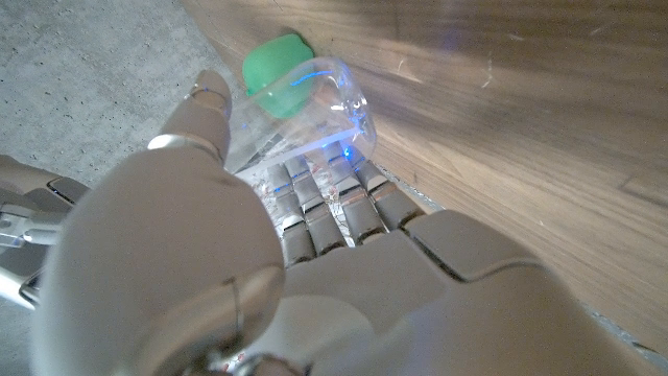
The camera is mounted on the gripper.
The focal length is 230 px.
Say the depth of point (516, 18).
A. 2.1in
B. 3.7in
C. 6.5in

B

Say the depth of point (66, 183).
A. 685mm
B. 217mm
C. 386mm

B

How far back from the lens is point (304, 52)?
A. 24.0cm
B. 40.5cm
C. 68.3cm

A

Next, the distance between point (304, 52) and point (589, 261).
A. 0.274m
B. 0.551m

A

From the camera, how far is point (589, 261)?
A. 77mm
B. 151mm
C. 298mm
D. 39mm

B

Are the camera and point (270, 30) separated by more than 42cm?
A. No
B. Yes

A

